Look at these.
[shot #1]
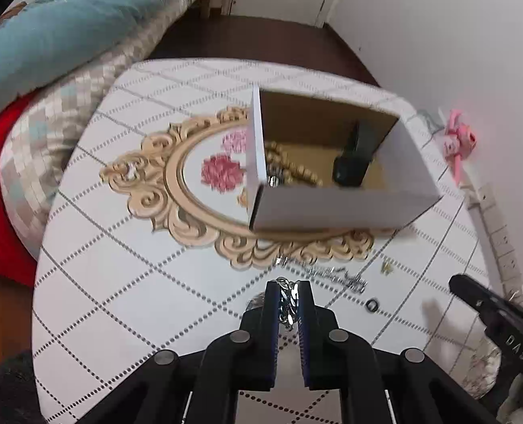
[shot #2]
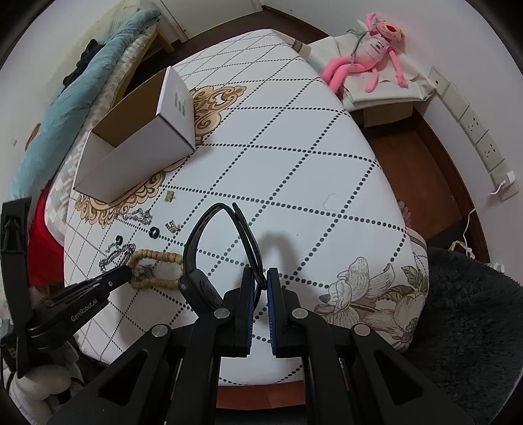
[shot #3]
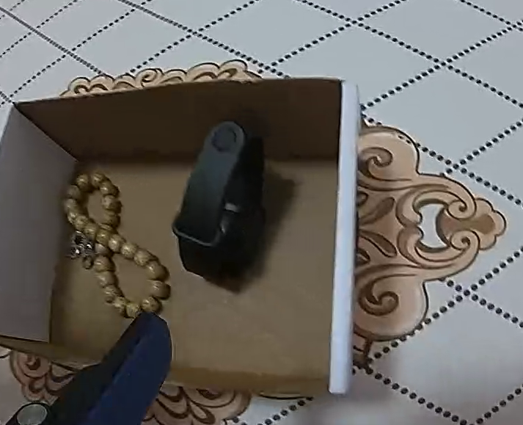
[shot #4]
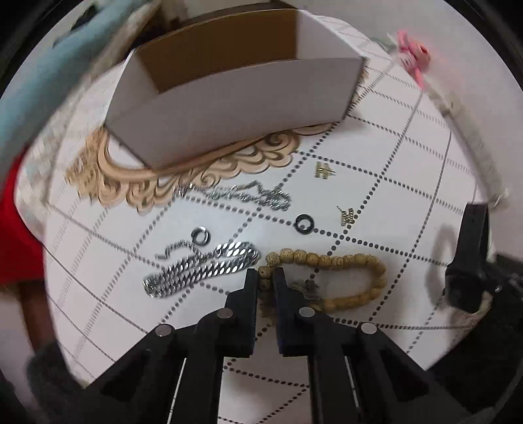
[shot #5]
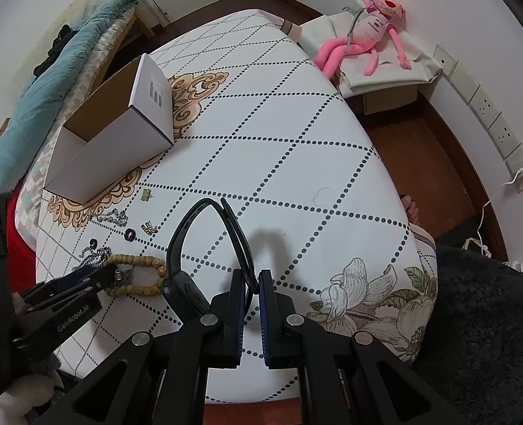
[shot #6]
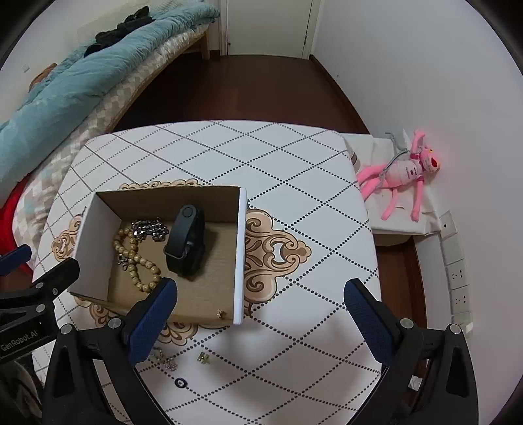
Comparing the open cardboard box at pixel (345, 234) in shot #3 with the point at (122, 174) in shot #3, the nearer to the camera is the open cardboard box at pixel (345, 234) in shot #3.
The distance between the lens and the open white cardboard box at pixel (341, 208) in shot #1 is 7.7 inches.
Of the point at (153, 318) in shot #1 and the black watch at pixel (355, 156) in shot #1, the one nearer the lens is the point at (153, 318) in shot #1.
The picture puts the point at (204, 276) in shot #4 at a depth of 5.1 inches.
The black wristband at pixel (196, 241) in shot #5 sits 6.9 inches from the camera.
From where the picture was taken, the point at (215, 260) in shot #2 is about 6.9 inches away.
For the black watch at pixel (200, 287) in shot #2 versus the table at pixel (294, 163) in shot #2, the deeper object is the table.
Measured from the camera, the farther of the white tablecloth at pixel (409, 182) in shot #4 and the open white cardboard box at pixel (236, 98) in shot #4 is the white tablecloth.
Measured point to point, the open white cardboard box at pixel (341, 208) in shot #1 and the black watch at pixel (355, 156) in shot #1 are 2.6 inches apart.
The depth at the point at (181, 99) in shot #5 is 9.4 inches.
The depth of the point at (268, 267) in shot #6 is 8.7 inches.
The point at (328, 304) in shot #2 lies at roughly 5.5 inches from the camera.
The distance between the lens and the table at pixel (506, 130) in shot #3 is 8.6 inches.
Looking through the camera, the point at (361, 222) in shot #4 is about 5.2 inches away.
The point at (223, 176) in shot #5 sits 7.3 inches from the camera.
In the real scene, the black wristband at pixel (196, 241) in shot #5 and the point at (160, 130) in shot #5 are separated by 4.5 inches, point to point.
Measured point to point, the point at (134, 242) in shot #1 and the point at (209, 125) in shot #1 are 6.2 inches apart.
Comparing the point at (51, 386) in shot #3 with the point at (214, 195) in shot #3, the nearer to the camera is the point at (214, 195) in shot #3.
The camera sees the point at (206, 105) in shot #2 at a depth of 9.3 inches.
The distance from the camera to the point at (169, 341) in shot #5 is 2.5 inches.
